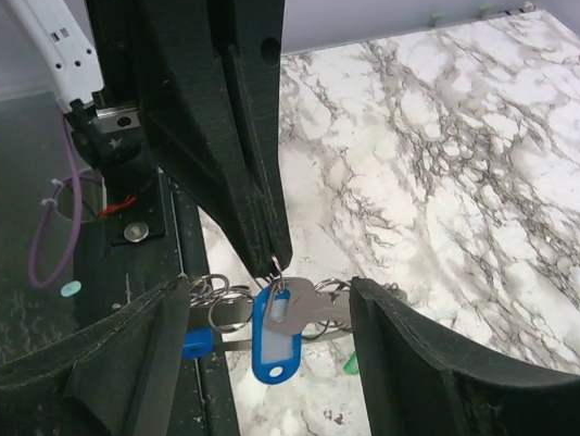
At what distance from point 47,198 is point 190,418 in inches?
14.17

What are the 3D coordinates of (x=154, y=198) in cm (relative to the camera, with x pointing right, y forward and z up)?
(-17.7, 55.5, 2.5)

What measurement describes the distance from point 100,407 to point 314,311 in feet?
0.357

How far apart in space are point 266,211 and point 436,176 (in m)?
0.464

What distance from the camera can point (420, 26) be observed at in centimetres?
85.1

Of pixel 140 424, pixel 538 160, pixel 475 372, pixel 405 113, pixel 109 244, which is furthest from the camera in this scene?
pixel 405 113

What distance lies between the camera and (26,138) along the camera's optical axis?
2.099ft

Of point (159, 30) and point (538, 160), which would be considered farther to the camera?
point (538, 160)

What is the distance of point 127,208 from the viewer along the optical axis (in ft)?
1.795

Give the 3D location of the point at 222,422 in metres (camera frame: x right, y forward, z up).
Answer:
(-0.065, 0.397, -0.195)

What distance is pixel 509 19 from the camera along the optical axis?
0.804 meters

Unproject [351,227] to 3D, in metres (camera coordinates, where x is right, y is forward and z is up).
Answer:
(0.075, 0.526, -0.012)

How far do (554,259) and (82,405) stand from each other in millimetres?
543

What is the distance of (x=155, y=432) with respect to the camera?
104 mm

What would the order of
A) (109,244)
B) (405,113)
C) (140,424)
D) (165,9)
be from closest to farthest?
1. (140,424)
2. (165,9)
3. (109,244)
4. (405,113)

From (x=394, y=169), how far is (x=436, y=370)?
0.534 m

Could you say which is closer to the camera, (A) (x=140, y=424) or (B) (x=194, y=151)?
(A) (x=140, y=424)

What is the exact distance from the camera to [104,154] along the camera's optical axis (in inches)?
18.26

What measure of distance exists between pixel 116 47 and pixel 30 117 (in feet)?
2.055

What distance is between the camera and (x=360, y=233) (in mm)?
521

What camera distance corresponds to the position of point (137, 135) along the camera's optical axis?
1.590ft

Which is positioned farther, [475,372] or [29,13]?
[29,13]

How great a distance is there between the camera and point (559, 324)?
443 millimetres
